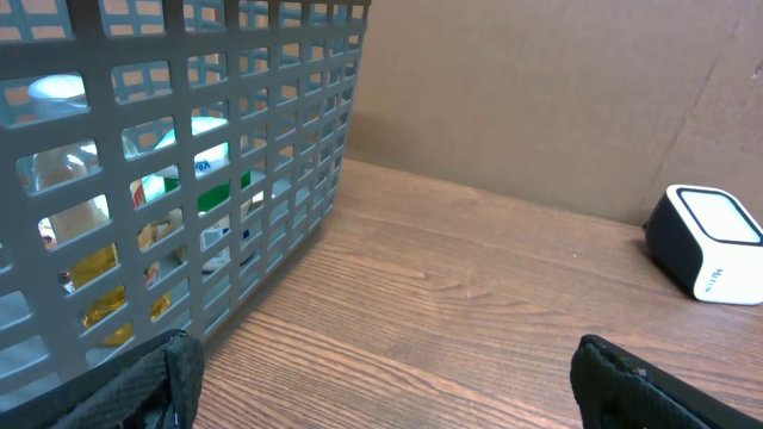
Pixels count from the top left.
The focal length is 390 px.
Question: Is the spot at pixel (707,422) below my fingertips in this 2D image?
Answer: Yes.

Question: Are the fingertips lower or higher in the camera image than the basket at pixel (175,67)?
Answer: Lower.

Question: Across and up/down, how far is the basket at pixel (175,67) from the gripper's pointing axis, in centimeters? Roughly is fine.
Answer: 8 centimeters to the left, 6 centimeters up.

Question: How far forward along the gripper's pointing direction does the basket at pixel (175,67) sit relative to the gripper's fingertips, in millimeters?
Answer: Approx. 95 millimeters.

